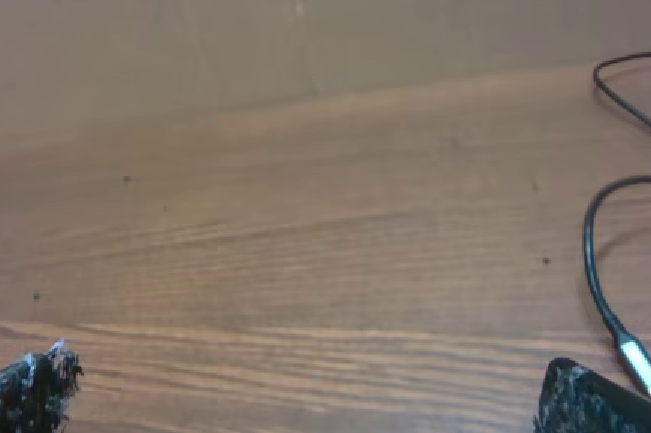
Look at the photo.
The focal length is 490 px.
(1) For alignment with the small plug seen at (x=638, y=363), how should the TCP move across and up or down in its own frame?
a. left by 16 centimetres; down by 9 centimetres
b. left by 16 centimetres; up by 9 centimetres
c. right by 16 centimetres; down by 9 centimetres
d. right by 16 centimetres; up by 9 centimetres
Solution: c
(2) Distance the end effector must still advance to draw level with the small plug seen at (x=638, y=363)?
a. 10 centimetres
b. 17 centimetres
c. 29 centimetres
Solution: a
